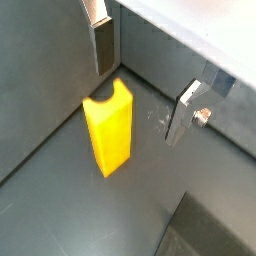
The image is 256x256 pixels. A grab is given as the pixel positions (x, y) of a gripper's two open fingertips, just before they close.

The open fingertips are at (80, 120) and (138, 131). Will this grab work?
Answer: Yes

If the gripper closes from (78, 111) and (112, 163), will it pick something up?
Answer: Yes

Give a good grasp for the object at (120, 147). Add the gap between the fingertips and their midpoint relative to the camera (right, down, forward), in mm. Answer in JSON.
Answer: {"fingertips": [[84, 142], [133, 106]], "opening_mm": 70, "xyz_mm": [-18, -5, 190]}

